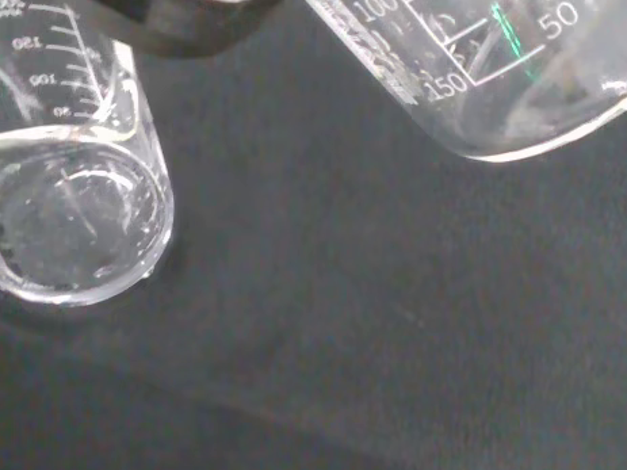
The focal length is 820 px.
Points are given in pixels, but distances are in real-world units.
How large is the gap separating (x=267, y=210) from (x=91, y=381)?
79 mm

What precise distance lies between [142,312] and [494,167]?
133mm

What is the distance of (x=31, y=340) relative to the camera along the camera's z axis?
0.262 meters

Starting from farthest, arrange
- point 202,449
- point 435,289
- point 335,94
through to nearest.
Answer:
point 335,94 > point 435,289 > point 202,449

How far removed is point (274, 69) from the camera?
313mm

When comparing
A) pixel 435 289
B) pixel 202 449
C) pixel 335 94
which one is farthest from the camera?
pixel 335 94

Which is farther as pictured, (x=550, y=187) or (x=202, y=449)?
(x=550, y=187)

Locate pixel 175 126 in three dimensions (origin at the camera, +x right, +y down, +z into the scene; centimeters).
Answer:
(-5.0, -3.9, 30.0)

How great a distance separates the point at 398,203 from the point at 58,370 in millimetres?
123

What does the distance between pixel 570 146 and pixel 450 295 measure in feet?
0.255

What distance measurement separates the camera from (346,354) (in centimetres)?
26.2

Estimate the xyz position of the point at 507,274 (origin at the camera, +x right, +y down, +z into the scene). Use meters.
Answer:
(0.065, 0.013, 0.277)

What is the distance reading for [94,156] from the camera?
27.7cm

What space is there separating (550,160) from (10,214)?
0.186m

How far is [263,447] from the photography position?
0.815 ft

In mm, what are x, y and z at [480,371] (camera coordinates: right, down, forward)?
(53, 44, 261)

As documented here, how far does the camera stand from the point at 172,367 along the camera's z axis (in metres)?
0.259

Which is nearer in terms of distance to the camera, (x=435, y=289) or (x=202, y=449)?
(x=202, y=449)

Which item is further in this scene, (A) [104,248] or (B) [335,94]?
(B) [335,94]

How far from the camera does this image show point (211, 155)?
29.5 centimetres

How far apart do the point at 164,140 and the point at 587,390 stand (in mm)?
167

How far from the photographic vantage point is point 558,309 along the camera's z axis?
27.1cm

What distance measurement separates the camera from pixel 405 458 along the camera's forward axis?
24.8 cm
